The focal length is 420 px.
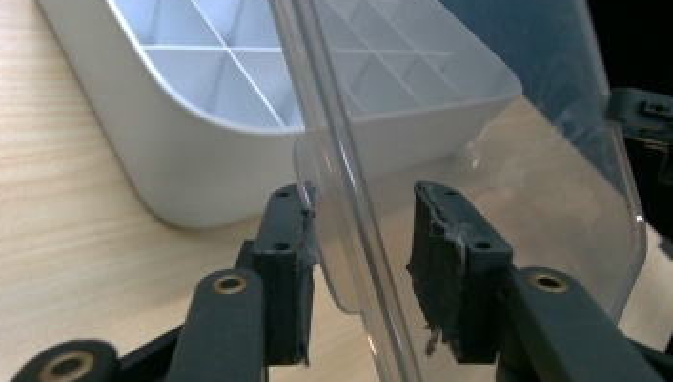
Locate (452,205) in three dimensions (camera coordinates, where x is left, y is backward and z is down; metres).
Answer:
(-0.026, -0.092, 0.003)

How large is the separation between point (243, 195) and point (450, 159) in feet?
0.325

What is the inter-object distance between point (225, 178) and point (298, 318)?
0.115 m

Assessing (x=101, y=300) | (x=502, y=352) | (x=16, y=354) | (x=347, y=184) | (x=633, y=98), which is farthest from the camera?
(x=633, y=98)

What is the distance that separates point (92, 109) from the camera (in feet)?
0.723

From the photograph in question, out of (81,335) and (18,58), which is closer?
(81,335)

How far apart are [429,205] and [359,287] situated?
25 millimetres

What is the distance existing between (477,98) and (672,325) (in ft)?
1.254

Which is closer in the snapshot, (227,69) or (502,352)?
(502,352)

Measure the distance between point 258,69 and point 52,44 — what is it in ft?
0.397

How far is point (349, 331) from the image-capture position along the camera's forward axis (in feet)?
0.714

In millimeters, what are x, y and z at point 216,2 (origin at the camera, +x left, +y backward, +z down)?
(83, -281, -129)

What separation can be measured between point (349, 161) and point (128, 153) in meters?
0.136

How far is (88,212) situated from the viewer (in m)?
0.186

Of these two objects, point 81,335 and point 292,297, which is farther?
point 81,335

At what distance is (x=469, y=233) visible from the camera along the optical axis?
3.15 inches

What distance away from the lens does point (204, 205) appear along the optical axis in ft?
0.634

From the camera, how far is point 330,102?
0.314 ft

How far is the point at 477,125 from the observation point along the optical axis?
0.617ft

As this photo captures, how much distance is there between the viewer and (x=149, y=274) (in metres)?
0.183

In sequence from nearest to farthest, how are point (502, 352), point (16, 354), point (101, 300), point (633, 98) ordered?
point (502, 352), point (16, 354), point (101, 300), point (633, 98)

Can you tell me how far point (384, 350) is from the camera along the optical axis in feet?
0.316

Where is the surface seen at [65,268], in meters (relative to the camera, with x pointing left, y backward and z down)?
(0.111, -0.167, 0.032)
